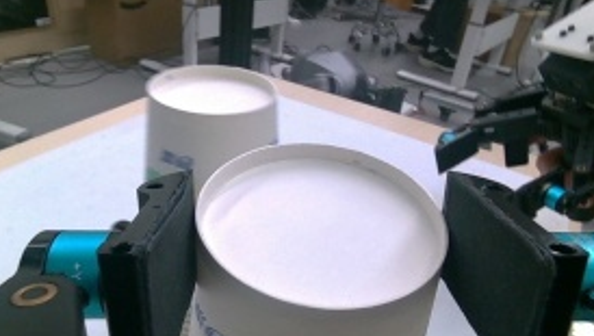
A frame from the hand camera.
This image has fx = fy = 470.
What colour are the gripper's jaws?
Black
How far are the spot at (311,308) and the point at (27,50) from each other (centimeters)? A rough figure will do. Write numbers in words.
two hundred ninety-one centimetres
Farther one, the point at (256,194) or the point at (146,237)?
the point at (256,194)
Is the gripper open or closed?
It is open, with its jaws on either side of a cup.
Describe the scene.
Two white paper cups, which look upside down, stand on a pale table, and the nearer one is between the black jaws of a gripper. Another black mechanical gripper or arm is at the right. Behind the table are cables on a grey floor, table legs and a cardboard box.
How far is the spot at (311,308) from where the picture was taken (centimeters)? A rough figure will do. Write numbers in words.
eight centimetres
